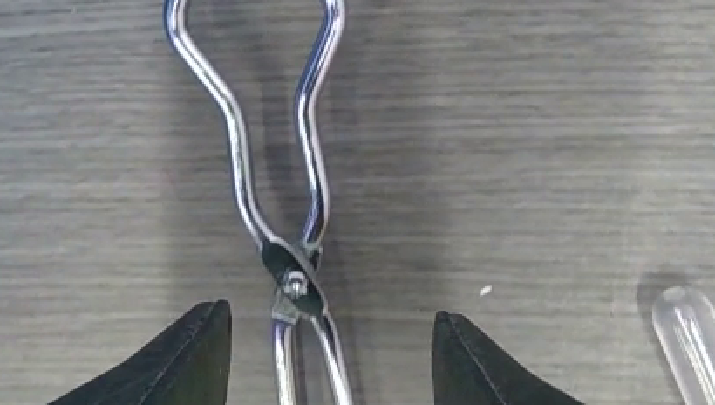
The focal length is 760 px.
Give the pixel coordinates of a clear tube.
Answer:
(705, 369)

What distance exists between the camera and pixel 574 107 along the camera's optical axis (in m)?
0.160

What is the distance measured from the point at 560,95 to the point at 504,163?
18 millimetres

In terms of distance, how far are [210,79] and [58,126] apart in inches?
1.49

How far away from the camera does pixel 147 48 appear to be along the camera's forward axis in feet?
0.531

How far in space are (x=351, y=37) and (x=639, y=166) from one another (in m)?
0.067

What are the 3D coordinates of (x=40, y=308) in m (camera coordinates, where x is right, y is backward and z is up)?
(-0.074, -0.174, -0.025)

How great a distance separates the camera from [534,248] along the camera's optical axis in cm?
16.6

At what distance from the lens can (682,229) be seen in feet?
0.536

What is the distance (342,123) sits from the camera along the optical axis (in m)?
0.163

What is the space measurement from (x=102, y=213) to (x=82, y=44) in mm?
37

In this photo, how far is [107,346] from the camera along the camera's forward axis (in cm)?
17.5

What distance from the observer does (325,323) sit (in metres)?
0.169

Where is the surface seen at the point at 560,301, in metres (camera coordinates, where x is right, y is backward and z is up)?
(0.045, -0.168, -0.022)

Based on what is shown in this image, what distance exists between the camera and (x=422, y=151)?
0.535 feet
